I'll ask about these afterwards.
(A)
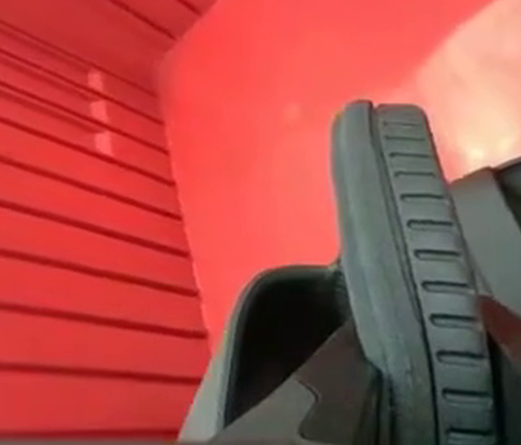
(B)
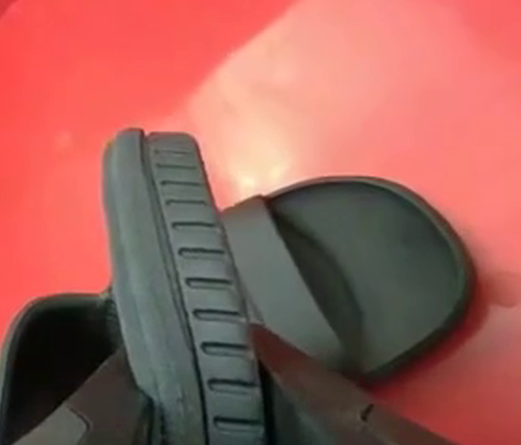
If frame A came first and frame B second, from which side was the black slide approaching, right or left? right
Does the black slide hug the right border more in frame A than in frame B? yes
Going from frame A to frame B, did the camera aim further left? no
